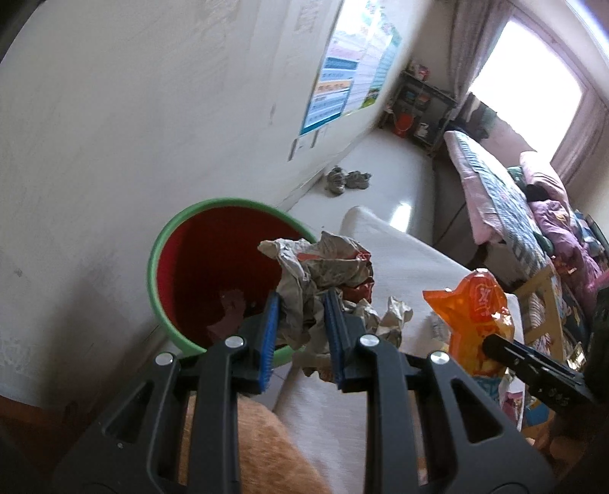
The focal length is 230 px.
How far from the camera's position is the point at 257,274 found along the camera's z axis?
1.409ft

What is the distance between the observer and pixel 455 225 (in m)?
0.93

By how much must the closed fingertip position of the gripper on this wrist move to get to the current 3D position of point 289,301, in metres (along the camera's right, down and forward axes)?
(-0.007, -0.003, -0.013)

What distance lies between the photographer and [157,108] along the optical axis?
23.6 cm

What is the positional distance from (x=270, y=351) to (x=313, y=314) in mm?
45

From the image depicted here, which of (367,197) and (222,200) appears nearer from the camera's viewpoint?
(222,200)

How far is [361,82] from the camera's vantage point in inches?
37.05

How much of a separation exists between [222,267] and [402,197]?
131.2 centimetres

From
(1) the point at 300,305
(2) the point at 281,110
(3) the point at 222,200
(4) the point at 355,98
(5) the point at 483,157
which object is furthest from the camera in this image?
(5) the point at 483,157

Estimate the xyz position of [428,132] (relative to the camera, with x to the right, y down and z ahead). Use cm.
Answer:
(138.7, -120.7, 214.8)

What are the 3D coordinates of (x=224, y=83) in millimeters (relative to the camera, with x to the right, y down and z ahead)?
(-134, -266, 316)

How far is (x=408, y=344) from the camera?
0.29 m

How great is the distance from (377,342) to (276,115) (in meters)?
0.59

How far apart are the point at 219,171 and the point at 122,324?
406 mm

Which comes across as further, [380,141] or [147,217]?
[380,141]

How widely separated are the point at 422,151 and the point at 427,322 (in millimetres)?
2411

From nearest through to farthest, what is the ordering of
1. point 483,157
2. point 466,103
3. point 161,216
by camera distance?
point 161,216, point 483,157, point 466,103

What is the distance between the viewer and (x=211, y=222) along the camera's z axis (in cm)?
34.4

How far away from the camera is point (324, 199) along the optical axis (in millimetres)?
1174

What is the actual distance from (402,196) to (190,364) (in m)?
1.54

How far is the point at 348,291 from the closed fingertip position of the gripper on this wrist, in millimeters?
27

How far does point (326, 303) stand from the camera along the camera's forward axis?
10.6 cm

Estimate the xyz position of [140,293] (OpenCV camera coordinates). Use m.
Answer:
(-0.348, 0.112, 0.402)

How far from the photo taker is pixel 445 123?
2.00 metres

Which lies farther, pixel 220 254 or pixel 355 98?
pixel 355 98

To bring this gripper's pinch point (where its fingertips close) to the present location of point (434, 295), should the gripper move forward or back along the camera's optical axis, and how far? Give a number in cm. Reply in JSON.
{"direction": "forward", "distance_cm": 4.2}

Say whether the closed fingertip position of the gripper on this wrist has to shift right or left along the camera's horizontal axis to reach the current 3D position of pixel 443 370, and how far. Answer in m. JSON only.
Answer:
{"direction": "right", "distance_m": 0.045}
